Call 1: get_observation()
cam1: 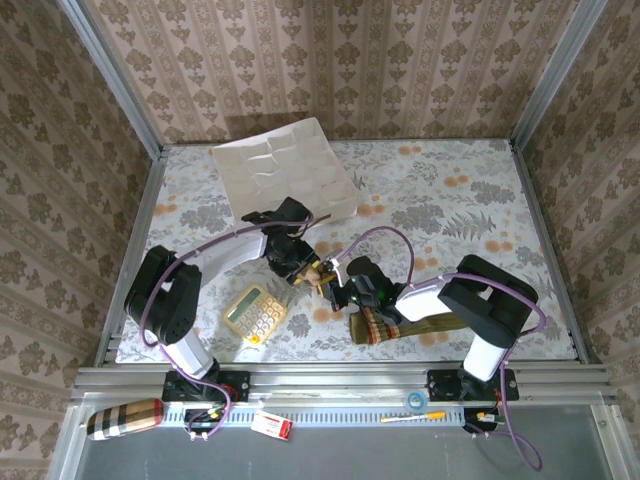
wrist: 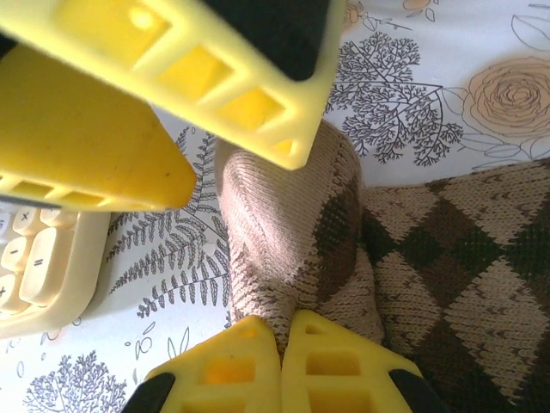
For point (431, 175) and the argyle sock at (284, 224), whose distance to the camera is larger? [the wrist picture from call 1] Point (431, 175)
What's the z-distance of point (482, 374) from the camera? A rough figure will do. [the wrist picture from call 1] 9cm
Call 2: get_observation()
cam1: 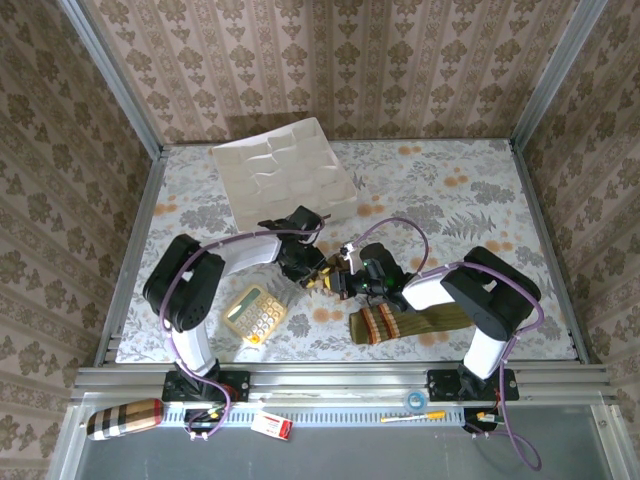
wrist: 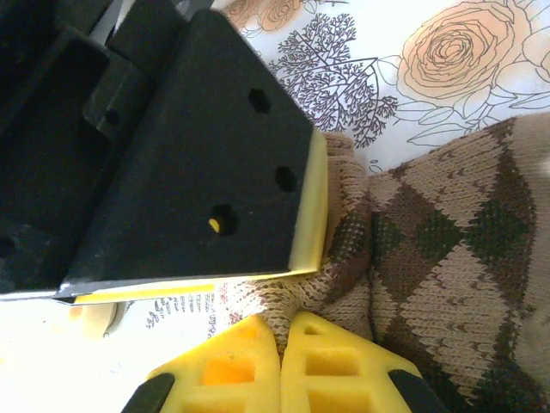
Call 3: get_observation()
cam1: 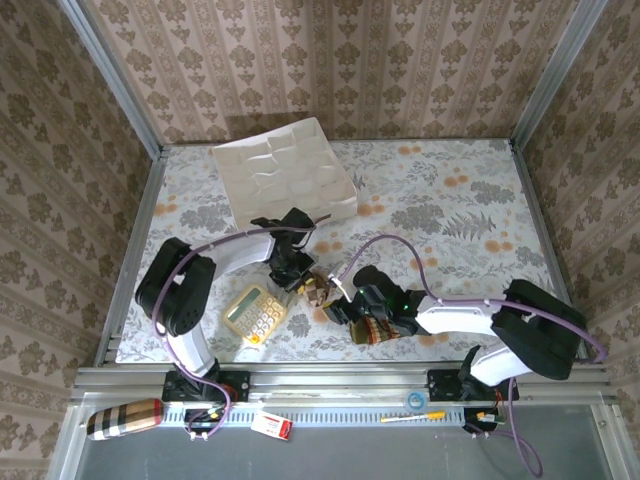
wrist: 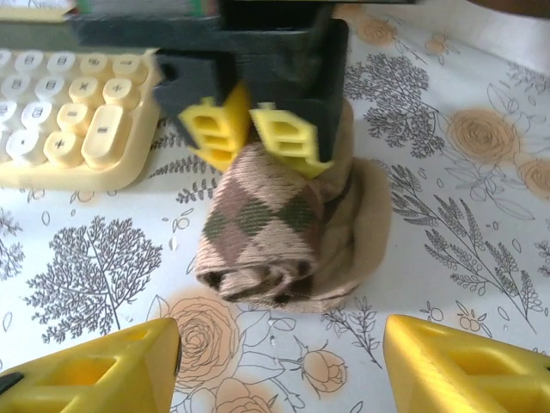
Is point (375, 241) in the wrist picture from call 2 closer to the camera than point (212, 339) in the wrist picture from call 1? No
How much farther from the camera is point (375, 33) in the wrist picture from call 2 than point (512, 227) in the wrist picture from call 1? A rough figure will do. 4cm
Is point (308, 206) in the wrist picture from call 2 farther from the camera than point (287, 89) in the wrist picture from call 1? Yes
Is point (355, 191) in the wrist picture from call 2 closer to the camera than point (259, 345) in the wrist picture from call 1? No
